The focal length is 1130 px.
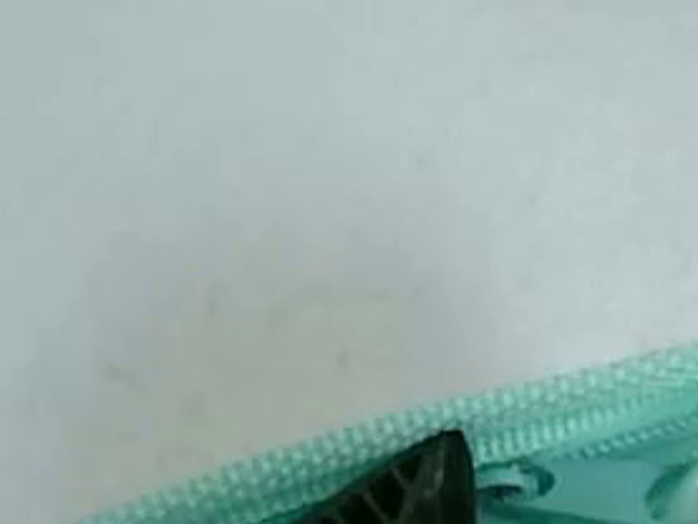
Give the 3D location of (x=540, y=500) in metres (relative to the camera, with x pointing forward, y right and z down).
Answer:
(0.139, 0.024, 0.030)

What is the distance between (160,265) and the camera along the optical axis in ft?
1.05

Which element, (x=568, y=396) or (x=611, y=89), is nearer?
(x=568, y=396)

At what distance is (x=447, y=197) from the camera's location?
12.51 inches

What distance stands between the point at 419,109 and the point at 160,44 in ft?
0.26

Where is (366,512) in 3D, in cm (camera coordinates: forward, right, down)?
(12.3, 0.2, 2.7)

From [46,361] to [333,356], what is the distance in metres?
0.07

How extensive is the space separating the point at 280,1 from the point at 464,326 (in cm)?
11.4

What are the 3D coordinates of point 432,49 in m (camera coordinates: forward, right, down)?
(0.335, 0.024, -0.062)

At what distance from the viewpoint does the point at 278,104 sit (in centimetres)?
33.3

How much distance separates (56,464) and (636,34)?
19.9cm

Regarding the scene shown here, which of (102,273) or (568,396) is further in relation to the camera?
(102,273)

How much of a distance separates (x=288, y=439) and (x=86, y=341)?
2.36 inches

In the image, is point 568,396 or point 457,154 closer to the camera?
point 568,396

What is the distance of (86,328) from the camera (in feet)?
1.03

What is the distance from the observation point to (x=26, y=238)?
0.33 metres

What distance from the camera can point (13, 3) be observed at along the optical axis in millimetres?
354

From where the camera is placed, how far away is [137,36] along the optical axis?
0.35 m

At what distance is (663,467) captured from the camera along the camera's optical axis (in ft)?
0.44

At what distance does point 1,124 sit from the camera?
34.0 cm

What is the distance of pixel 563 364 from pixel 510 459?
0.16 metres
